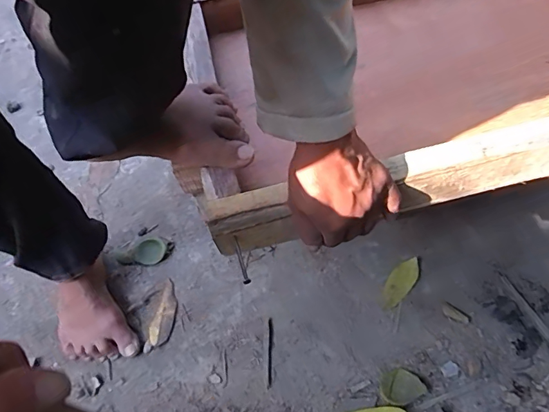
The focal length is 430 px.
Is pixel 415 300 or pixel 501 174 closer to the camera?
pixel 501 174

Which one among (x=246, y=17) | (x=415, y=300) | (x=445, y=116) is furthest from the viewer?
(x=415, y=300)

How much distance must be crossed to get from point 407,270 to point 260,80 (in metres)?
0.547

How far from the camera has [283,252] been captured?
828mm

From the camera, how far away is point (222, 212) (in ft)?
1.464

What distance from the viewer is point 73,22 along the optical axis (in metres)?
0.335

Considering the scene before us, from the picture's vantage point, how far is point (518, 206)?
2.762 feet

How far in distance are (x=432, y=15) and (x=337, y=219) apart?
43.0 centimetres

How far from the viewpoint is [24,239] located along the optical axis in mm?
626

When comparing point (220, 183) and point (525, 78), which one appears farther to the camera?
point (525, 78)

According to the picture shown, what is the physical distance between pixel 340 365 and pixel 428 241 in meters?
0.293

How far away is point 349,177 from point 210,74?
0.258 metres

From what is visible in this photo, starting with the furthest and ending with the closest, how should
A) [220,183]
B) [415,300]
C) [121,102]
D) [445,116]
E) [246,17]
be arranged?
1. [415,300]
2. [445,116]
3. [220,183]
4. [121,102]
5. [246,17]

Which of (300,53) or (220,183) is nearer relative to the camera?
(300,53)

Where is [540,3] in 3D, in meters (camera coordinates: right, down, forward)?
(0.425, -0.324, 0.664)

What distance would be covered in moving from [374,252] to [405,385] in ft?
0.804

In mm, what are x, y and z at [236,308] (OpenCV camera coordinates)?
(-67, 182, 779)

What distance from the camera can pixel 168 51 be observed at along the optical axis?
0.356 m

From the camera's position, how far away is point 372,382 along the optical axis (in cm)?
69.3

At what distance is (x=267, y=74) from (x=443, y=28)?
43.3 centimetres

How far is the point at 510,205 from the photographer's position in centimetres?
84.5

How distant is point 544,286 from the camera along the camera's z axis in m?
0.759

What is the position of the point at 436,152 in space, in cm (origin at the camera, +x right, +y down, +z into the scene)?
(17.6, -5.8, 45.8)
